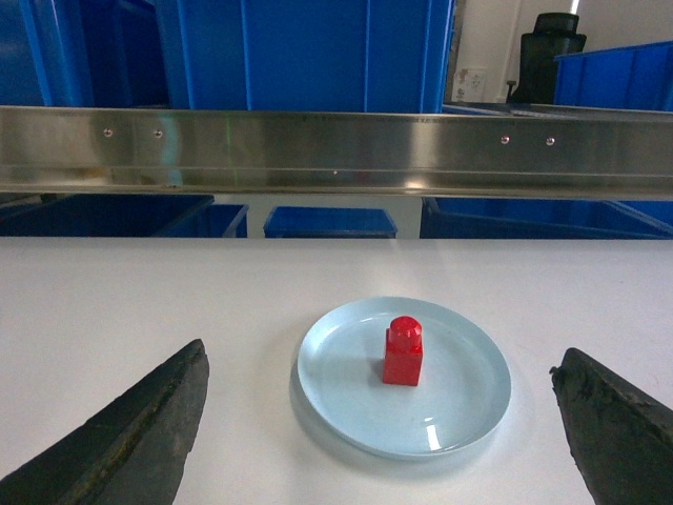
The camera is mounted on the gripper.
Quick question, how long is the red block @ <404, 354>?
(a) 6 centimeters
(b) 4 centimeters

a

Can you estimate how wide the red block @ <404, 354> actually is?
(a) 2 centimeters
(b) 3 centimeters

b

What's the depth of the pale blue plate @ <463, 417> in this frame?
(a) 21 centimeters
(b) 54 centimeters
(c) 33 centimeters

c

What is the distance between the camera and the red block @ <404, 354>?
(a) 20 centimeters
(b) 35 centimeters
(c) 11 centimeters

b

